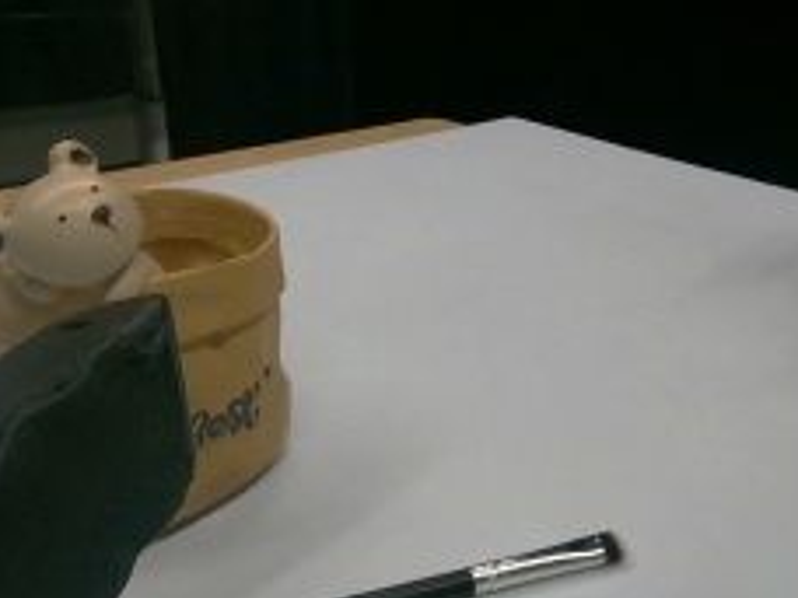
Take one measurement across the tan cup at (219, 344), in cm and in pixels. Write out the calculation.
Actual size ~ 9.2 cm
Edge pixels: (204, 194), (235, 490)
Size in the image = sqrt((235 - 204)**2 + (490 - 194)**2) = 298 px
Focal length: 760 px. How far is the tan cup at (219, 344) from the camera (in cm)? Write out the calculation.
Distance from the camera = focal length * actual size / size in the image = 760 * 9.2 / 298 = 23.5 cm
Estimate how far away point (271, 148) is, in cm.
62.5
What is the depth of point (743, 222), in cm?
51.9
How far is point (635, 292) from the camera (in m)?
0.398
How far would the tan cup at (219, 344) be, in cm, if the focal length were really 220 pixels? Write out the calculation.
Distance from the camera = focal length * actual size / size in the image = 220 * 9.2 / 298 = 6.8 cm
